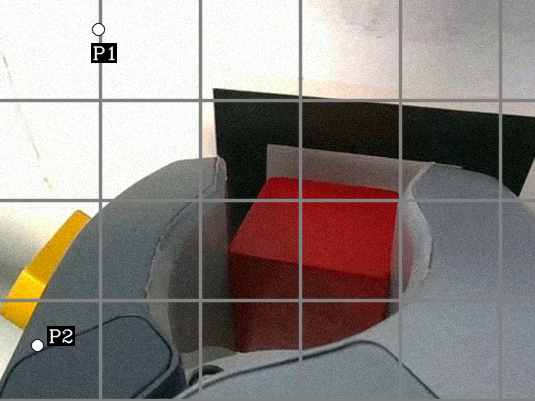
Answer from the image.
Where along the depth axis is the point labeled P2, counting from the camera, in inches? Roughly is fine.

3

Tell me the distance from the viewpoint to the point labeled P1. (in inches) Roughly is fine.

6

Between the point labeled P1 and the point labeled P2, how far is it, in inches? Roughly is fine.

4

